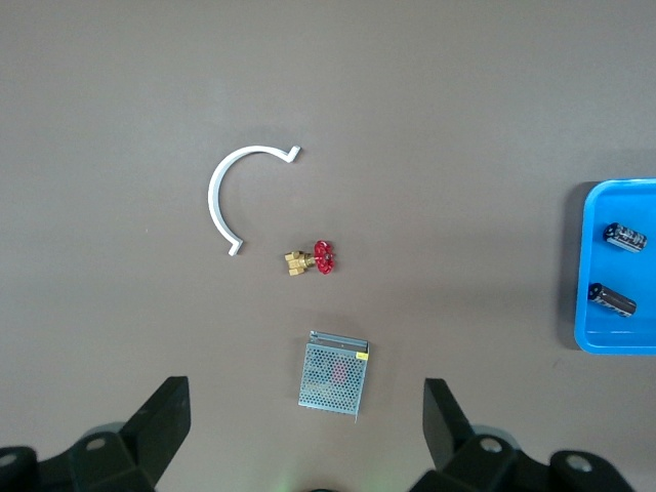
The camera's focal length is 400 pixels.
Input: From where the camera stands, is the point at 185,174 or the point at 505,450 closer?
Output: The point at 505,450.
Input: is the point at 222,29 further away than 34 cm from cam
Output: Yep.
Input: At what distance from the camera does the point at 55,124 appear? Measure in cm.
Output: 64.4 cm.
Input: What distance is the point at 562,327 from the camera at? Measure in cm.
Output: 62.9 cm.
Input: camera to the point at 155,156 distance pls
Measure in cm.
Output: 63.9 cm.
